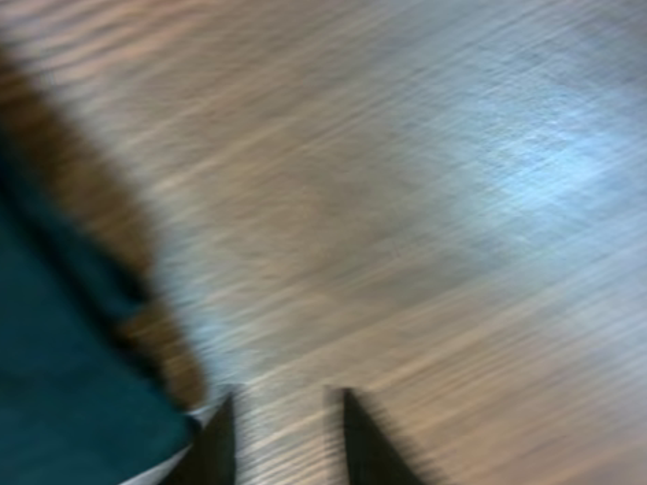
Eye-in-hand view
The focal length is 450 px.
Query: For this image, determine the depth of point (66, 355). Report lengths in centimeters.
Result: 11.3 cm.
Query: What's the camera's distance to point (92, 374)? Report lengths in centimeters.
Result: I'd estimate 11.8 cm.
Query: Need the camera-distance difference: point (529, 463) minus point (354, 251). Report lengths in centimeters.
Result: It's 7.0 cm deeper.
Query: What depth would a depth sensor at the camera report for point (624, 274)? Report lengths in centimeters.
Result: Its depth is about 15.2 cm.
